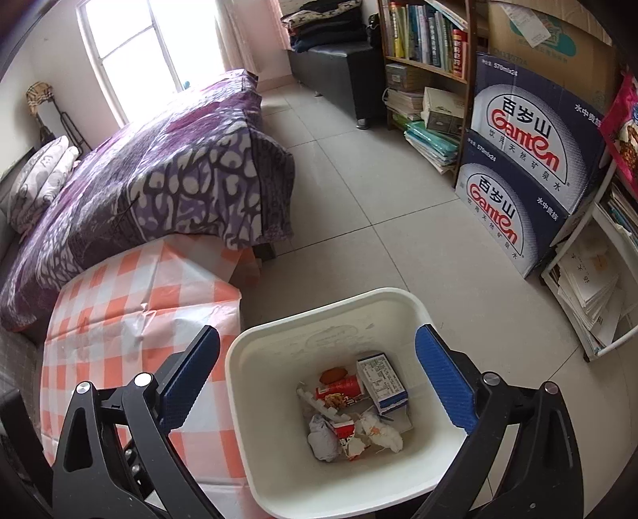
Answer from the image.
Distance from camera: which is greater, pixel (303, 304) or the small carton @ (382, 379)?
Pixel (303, 304)

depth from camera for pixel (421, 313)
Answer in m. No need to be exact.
0.24 m

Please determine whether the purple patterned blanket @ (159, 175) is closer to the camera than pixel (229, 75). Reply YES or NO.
YES

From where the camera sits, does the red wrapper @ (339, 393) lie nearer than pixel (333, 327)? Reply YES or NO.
NO

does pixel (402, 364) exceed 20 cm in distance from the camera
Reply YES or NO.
YES

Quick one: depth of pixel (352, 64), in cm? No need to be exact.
73 cm

